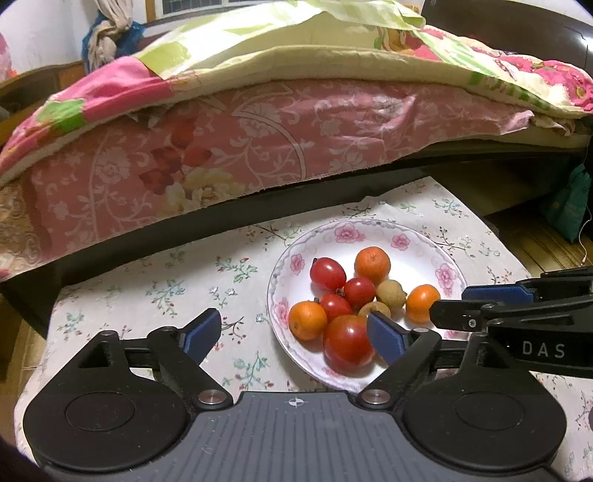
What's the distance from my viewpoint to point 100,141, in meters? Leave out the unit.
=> 0.221
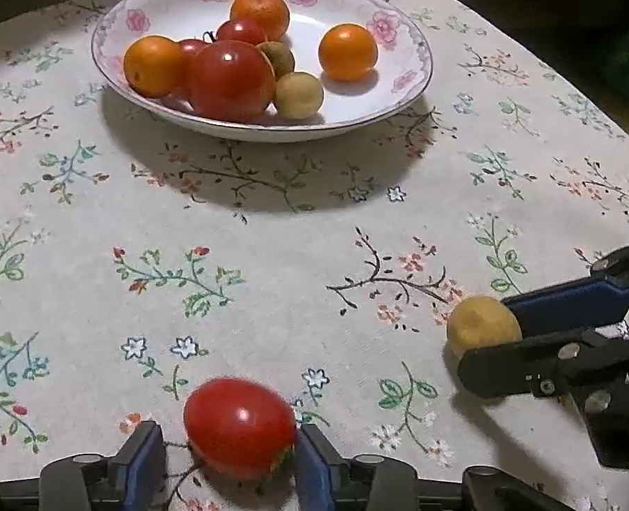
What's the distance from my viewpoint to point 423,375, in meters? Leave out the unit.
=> 0.190
